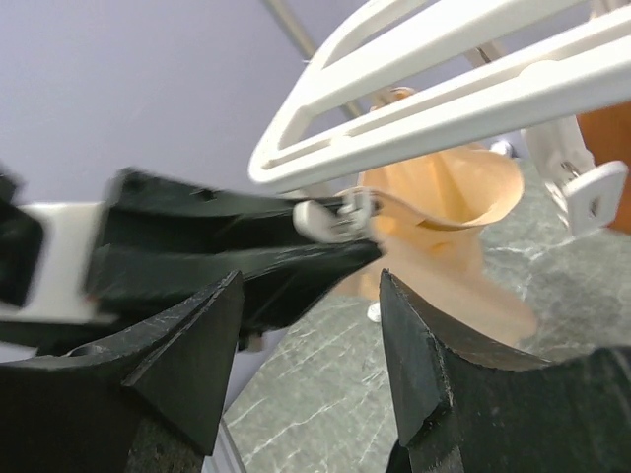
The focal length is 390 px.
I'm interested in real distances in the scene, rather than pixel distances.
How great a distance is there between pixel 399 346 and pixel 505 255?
1.727 feet

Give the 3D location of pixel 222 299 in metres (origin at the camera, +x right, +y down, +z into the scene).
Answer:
(-0.031, 0.020, 0.120)

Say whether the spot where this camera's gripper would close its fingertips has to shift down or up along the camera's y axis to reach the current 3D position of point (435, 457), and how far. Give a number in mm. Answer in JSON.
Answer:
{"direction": "down", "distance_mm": 26}

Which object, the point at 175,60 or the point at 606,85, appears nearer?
the point at 606,85

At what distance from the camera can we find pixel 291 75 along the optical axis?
25.10 inches

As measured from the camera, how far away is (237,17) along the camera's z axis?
1.870 feet

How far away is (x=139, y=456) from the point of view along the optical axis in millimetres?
73

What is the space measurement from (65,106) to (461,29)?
0.54 meters

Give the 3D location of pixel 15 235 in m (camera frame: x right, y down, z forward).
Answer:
(-0.124, 0.000, 0.155)

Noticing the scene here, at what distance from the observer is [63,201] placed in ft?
1.74

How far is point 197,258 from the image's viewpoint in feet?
0.57

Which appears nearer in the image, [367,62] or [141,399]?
[141,399]

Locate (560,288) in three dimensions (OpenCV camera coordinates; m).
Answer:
(0.309, 0.070, 0.499)

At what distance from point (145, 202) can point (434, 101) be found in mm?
131

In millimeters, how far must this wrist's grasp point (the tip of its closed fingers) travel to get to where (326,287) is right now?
39

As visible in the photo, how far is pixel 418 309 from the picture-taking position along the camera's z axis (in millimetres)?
104

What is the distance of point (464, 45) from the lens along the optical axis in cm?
13.7

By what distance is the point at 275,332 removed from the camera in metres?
0.78

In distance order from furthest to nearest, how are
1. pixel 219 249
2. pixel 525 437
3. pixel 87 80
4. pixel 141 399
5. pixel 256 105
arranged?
pixel 256 105 → pixel 87 80 → pixel 219 249 → pixel 141 399 → pixel 525 437

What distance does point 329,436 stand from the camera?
1.943 ft

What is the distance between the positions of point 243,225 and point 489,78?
122 millimetres

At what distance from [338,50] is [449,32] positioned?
0.328 feet

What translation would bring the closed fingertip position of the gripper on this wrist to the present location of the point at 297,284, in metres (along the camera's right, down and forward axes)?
(-0.007, 0.005, 0.032)

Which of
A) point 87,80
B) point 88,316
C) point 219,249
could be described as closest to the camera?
point 88,316

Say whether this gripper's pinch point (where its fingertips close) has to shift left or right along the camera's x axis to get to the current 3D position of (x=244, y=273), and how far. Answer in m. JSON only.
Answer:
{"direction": "left", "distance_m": 0.029}

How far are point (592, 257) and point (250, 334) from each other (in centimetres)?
48.2
